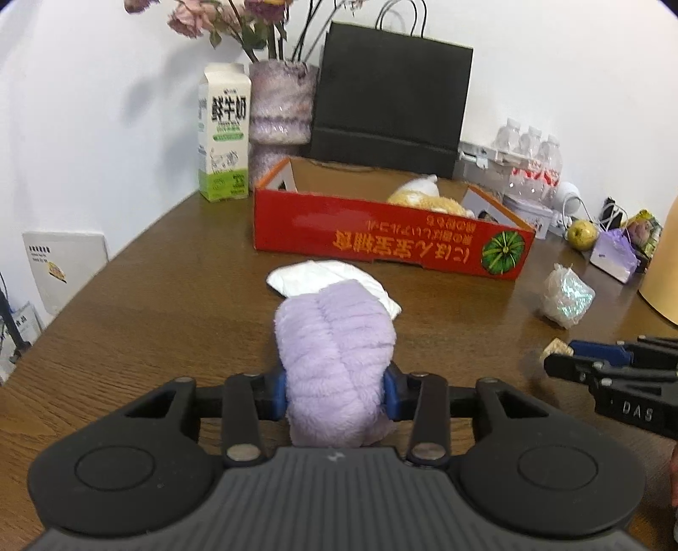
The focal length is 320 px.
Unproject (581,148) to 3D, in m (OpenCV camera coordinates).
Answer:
(0.623, -0.340, 0.572)

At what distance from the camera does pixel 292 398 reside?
11.7 cm

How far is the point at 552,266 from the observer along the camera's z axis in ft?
1.404

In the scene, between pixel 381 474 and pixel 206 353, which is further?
pixel 206 353

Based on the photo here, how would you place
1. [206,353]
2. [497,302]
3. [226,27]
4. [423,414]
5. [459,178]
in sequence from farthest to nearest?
[459,178] → [226,27] → [497,302] → [206,353] → [423,414]

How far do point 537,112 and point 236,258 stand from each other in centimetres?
71.0

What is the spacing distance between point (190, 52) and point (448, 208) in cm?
60.8

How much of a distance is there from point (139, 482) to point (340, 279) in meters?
0.247

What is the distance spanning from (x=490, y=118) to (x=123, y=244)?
94.4 centimetres

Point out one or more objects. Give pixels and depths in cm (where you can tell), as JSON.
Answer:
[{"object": "fluffy purple cloth", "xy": [335, 360], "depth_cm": 12.1}, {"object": "white folded cloth", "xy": [322, 278]}]

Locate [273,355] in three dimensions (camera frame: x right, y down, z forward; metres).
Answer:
(-0.043, 0.050, 0.210)

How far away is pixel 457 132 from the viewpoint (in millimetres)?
476

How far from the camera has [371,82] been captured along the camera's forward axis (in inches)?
17.63

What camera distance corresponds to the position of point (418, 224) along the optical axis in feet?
1.049

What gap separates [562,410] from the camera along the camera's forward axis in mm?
180

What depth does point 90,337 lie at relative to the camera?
18.9cm

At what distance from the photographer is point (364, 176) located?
0.512 meters

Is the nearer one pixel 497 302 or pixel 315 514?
pixel 315 514
